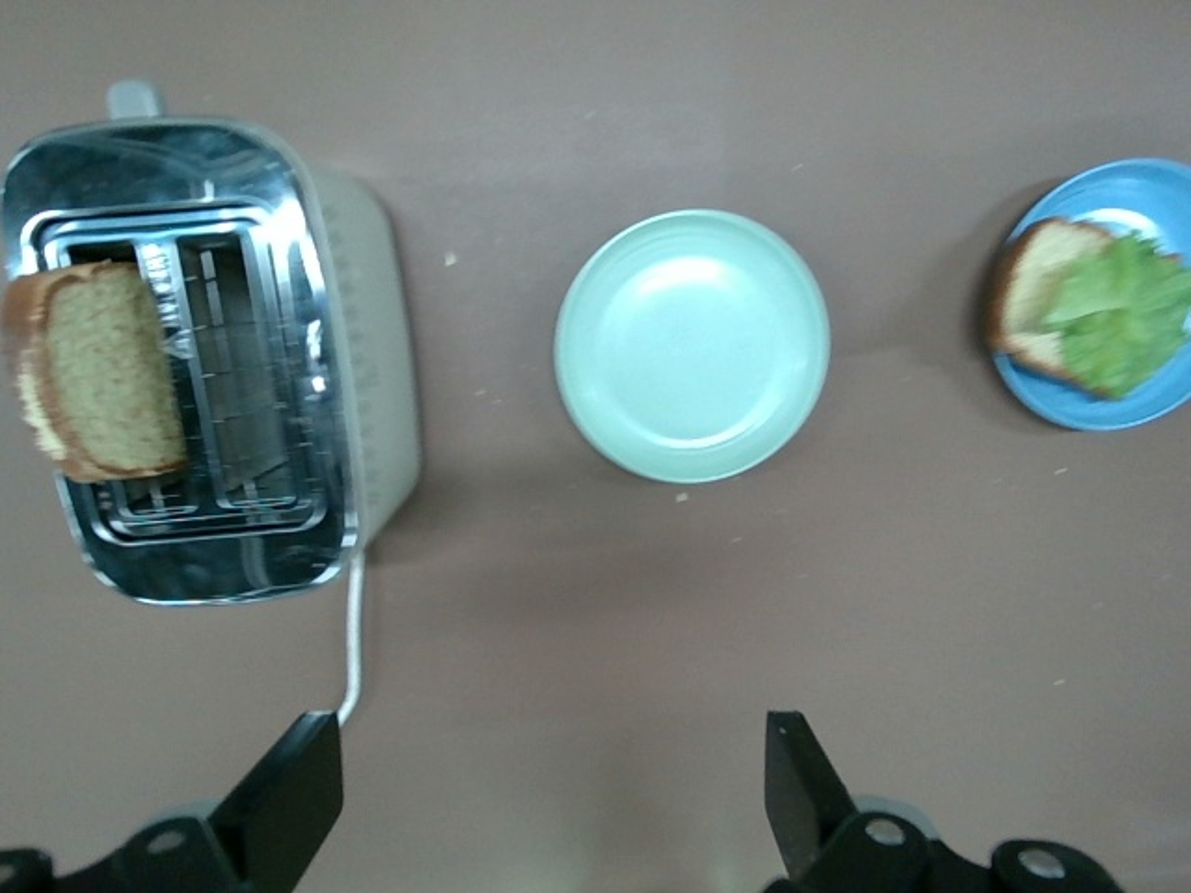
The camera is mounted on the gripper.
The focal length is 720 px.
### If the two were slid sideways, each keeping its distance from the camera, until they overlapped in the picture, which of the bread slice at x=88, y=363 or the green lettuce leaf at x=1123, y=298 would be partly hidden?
the green lettuce leaf

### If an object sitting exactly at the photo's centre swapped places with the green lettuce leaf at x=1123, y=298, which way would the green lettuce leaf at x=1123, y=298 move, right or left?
left

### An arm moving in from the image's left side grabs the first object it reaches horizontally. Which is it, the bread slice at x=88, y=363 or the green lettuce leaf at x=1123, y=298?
the bread slice

